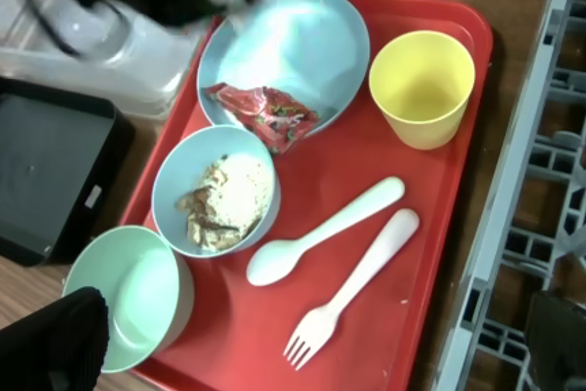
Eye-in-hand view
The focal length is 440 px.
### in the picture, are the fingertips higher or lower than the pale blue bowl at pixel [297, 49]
lower

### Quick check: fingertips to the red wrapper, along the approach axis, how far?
around 0.310 metres

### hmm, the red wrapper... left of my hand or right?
left

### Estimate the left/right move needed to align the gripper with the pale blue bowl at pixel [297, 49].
0.022 metres left

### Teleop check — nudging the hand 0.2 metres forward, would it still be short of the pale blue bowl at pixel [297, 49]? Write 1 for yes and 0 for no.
1

